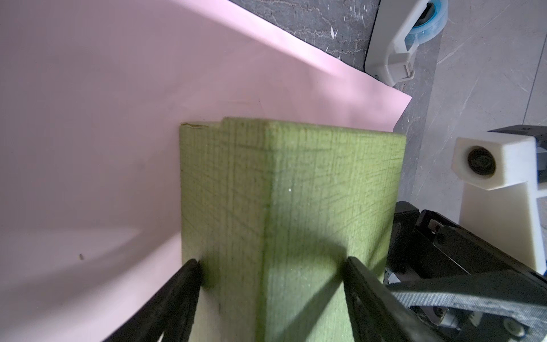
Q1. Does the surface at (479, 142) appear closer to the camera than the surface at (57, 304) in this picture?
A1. no

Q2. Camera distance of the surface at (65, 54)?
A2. 0.072 meters

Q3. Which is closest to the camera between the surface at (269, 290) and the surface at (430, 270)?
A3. the surface at (269, 290)

